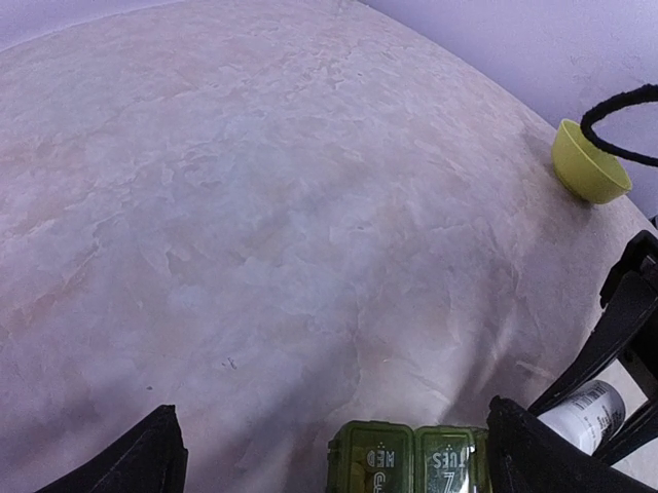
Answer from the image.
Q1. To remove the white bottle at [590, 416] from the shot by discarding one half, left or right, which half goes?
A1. right

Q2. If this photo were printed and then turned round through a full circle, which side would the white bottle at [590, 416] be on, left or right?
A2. right

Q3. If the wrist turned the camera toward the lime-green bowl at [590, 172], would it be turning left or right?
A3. right

